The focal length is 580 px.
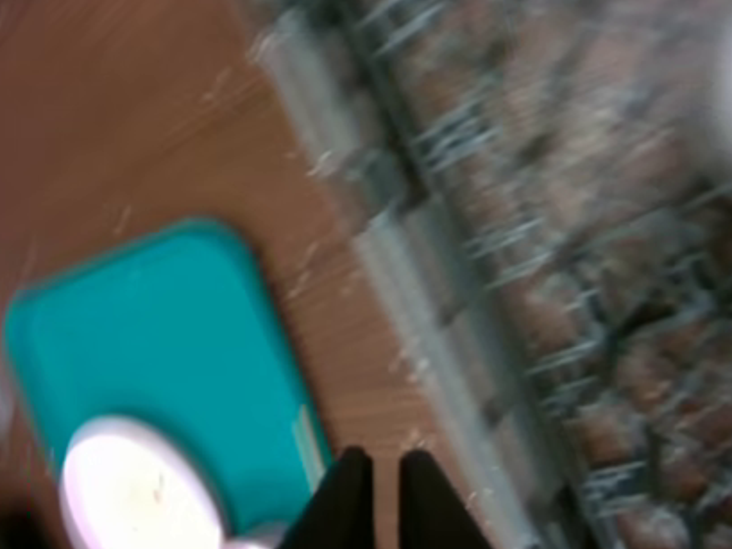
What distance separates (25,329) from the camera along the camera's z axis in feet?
1.77

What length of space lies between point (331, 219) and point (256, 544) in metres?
0.26

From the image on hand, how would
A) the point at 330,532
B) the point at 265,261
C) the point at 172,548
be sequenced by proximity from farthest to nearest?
the point at 172,548, the point at 265,261, the point at 330,532

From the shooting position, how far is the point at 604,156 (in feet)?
0.94

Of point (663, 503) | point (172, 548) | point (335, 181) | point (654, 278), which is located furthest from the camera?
point (172, 548)

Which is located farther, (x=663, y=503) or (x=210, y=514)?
(x=210, y=514)

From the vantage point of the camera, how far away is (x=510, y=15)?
29.0 cm

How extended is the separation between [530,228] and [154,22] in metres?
0.29

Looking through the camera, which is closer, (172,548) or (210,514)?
(210,514)

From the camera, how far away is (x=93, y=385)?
517 mm

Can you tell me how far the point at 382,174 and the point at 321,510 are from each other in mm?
221

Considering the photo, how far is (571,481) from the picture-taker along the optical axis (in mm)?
322

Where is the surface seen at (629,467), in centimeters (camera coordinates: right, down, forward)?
(14.4, 10.6, 31.3)

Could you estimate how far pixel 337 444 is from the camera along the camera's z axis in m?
0.41

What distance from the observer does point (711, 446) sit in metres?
0.29

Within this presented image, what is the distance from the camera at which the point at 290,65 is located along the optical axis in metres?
0.25

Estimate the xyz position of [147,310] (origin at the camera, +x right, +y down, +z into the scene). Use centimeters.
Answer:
(-17.2, 2.8, 46.4)

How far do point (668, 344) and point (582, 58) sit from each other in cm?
15.0

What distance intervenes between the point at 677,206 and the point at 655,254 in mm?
26

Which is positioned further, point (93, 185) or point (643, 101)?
point (93, 185)

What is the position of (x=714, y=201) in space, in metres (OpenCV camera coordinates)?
(0.164, -0.034, 0.265)

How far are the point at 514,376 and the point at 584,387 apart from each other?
0.134 feet

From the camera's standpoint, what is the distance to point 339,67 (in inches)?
10.52
